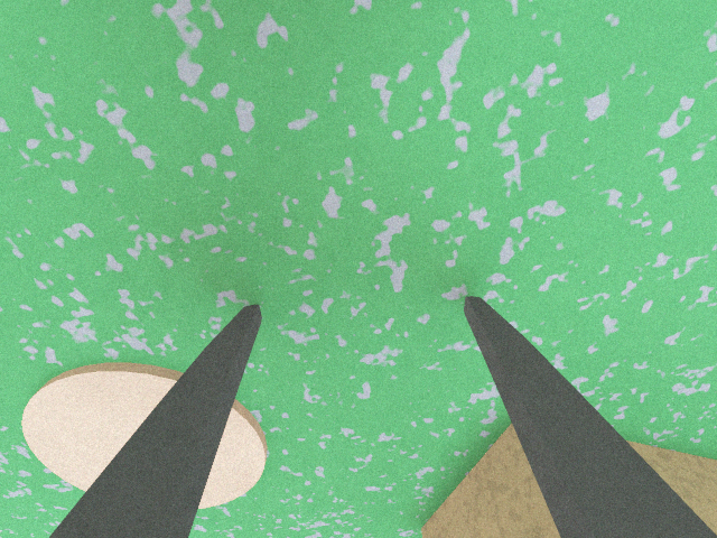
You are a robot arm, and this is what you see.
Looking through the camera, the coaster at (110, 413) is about 13 centimetres away.
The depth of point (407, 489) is 17 centimetres.
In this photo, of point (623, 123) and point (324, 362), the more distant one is point (324, 362).
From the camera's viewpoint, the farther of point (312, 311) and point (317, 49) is point (312, 311).
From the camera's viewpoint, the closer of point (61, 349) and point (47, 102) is point (47, 102).
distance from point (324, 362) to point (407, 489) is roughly 9 centimetres
